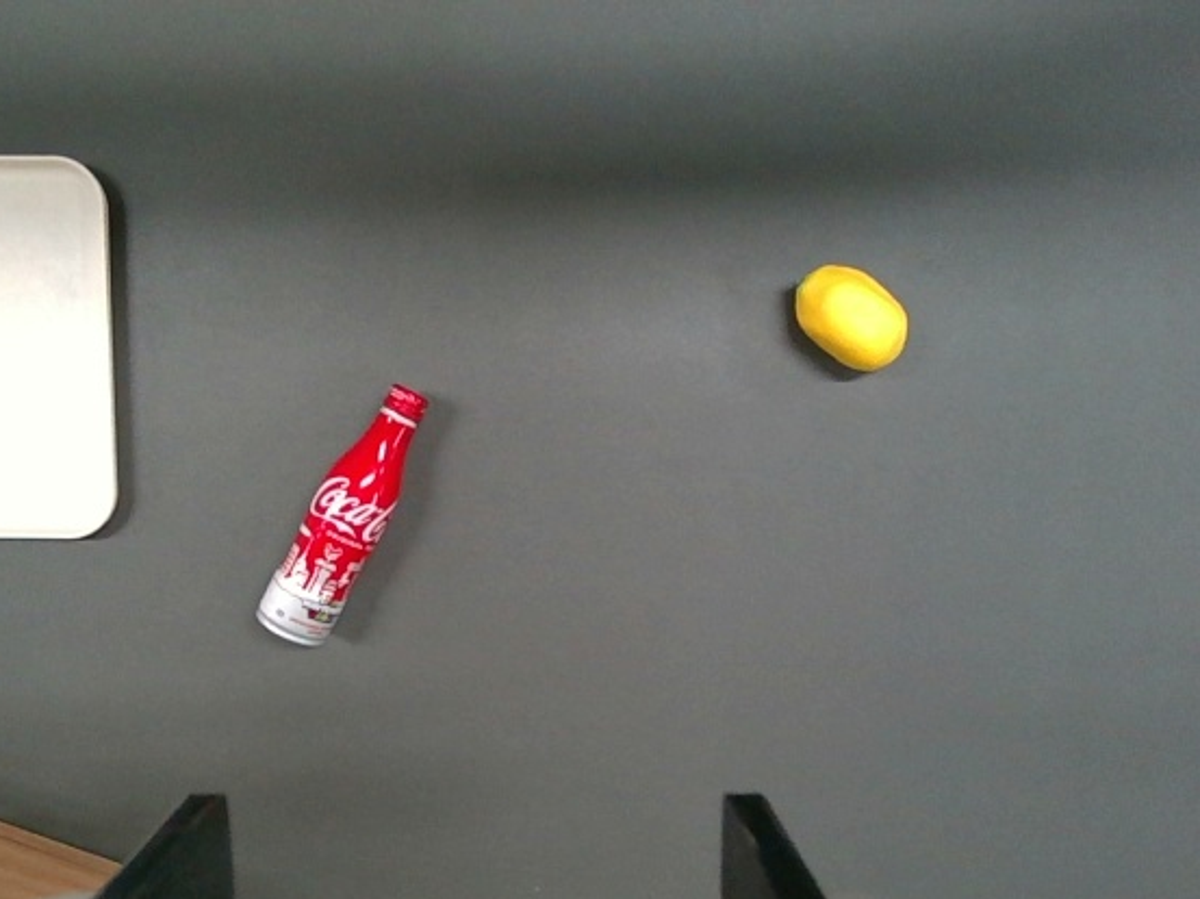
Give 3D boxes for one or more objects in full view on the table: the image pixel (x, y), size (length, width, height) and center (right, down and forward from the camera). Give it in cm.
- yellow lemon: [845, 311]; [7.8, 5.4, 3.9]; [16.6, -8.8, 59.7] cm
- red coca-cola bottle: [350, 509]; [19.0, 5.2, 3.9]; [-17.2, 4.6, 56.7] cm

